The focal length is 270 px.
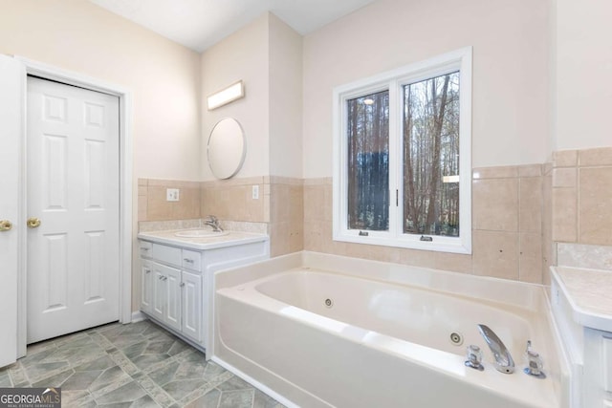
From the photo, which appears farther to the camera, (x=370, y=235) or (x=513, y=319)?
(x=370, y=235)

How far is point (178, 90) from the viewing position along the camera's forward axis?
8.84 ft

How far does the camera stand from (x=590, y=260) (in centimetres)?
106

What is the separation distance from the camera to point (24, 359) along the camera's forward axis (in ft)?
5.79

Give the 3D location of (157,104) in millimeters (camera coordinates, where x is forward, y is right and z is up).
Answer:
(2539, -1396, 933)

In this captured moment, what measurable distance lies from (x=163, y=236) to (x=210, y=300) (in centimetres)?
77

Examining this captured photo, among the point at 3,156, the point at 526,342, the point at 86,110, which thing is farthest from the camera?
the point at 86,110

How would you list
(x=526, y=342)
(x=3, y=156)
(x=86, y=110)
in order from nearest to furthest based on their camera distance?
(x=526, y=342) → (x=3, y=156) → (x=86, y=110)

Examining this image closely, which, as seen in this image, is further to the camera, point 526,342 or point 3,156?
point 3,156

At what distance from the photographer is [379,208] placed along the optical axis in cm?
219

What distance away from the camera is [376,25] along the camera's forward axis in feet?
6.86

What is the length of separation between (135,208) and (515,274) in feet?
9.43

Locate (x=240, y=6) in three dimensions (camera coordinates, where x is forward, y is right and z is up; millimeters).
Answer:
(2154, -522, 1576)

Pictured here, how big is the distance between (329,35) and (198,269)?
7.23 feet

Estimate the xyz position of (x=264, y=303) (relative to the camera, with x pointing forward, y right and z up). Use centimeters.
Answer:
(161, -25, -59)

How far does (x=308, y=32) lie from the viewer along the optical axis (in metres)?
2.49

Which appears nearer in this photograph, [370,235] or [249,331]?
[249,331]

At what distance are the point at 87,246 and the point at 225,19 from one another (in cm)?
221

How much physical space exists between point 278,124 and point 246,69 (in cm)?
60

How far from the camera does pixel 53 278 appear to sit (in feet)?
6.66

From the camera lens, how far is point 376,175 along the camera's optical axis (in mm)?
2207

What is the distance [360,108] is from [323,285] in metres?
1.52

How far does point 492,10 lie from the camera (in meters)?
1.62
